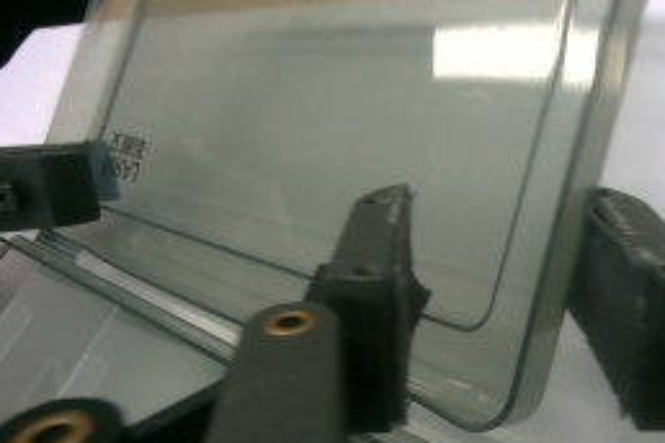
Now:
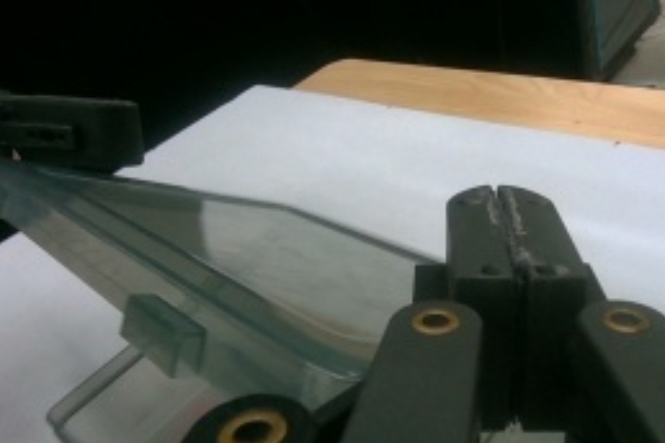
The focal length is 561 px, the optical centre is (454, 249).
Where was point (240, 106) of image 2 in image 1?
[19, 68]
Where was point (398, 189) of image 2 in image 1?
[178, 155]
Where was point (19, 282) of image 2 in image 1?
out of view
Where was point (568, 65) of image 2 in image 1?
out of view
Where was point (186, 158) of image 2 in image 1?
out of view
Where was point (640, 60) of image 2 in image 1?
out of view
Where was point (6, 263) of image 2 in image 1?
out of view
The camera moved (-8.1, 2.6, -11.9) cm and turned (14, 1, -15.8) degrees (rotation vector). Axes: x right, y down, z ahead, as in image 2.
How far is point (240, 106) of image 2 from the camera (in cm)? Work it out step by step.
In image 1: (19, 68)
Lens distortion: small
With the camera's turn undone = (19, 68) rotated by (-14, -1, 15.8) degrees = (78, 103)
Parallax in x = 78 - 240 = -162 px
Pixels from centre = 78 - 454 = -376 px
Depth = (focal length × move right - pixels from centre × move ahead) / parallax = (561 × (-8.1) - (-376) × (-11.9)) / (-162) = (-4544.1 - 4474.4) / (-162) = -9018.5 / (-162) = 55.7 cm
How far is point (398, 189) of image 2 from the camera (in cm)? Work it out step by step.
In image 1: (178, 155)
Lens distortion: small
With the camera's turn undone = (178, 155) rotated by (-14, -1, 15.8) degrees = (190, 220)
Parallax in x = 190 - 398 = -208 px
Pixels from centre = 190 - 454 = -264 px
Depth = (focal length × move right - pixels from centre × move ahead) / parallax = (561 × (-8.1) - (-264) × (-11.9)) / (-208) = (-4544.1 - 3141.6) / (-208) = -7685.7 / (-208) = 37.0 cm
